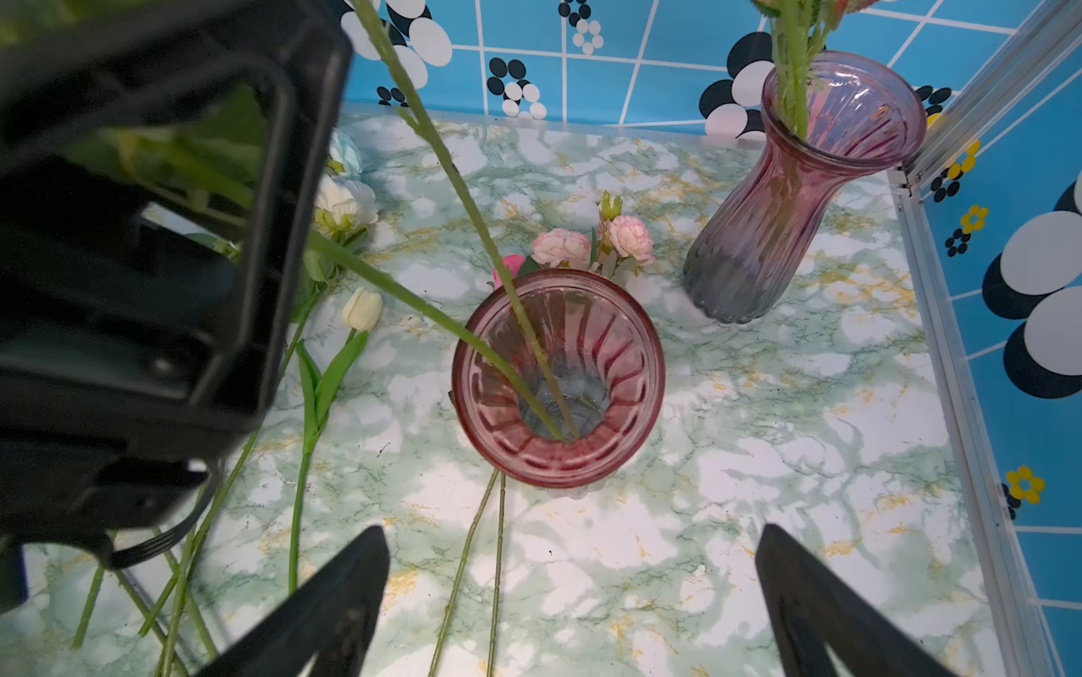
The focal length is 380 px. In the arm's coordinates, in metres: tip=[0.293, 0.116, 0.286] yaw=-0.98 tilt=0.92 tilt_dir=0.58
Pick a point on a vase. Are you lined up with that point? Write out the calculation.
Vase: at (643, 376)
Going straight down, the gripper lands at: (560, 535)
Gap right in the image ≈ 0.037 m
Gap up in the image ≈ 0.064 m
Image right, in the arm's axes = (cos(yaw), sin(yaw)) = (cos(-0.98), sin(-0.98)) = (0.557, -0.830)
Image up, in the arm's axes = (-sin(yaw), cos(yaw)) = (0.830, 0.557)
Move = gap right · image right + gap up · image up = 0.037 · (0.557, -0.830) + 0.064 · (0.830, 0.557) = (0.074, 0.005) m
New position = tip + move = (0.293, 0.116) + (0.074, 0.005) = (0.367, 0.121) m
Length of the move = √(0.074² + 0.005²) = 0.074 m
Lined up (within 0.02 m)? 0.074 ≥ 0.02, so no
